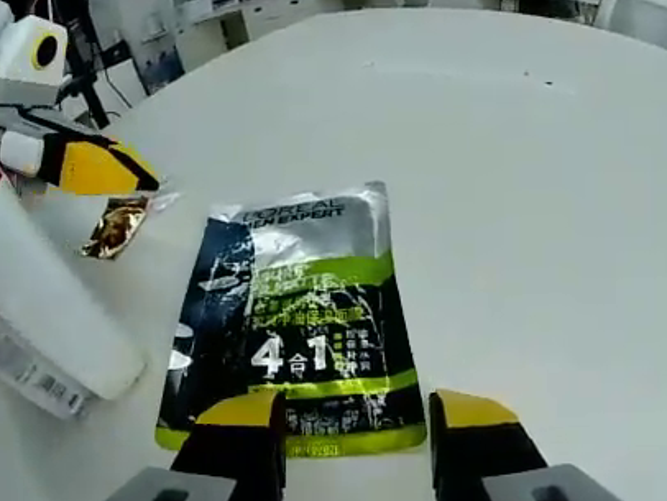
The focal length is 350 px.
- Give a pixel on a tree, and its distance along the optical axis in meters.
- I'd need a view that shows the tree, and this one doesn't.
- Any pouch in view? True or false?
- true
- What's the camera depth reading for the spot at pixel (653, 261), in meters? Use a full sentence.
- From where the picture was taken, the spot at pixel (653, 261) is about 0.132m away.
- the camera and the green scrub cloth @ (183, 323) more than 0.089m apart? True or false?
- This image doesn't seem to have a green scrub cloth in it.
